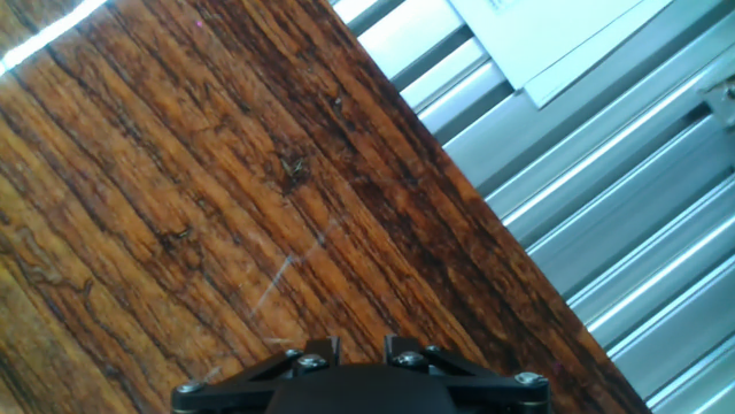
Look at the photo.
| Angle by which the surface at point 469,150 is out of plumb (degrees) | 90 |
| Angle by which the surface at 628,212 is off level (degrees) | 0 |
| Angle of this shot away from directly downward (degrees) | 2 |
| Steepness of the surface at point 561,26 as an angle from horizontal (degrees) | 0 |
